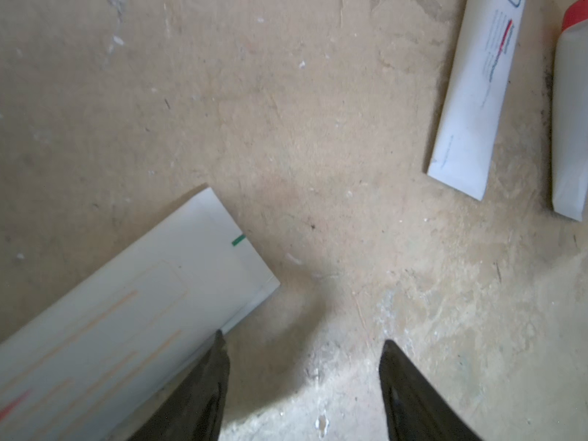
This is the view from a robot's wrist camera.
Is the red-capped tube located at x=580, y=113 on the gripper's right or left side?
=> right
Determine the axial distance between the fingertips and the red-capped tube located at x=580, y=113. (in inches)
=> 5.4
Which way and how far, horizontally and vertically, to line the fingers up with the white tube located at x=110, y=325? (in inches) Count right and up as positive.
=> [-2.8, 0.6]
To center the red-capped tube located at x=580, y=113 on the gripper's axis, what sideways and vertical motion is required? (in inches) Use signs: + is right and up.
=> [8.1, 2.7]
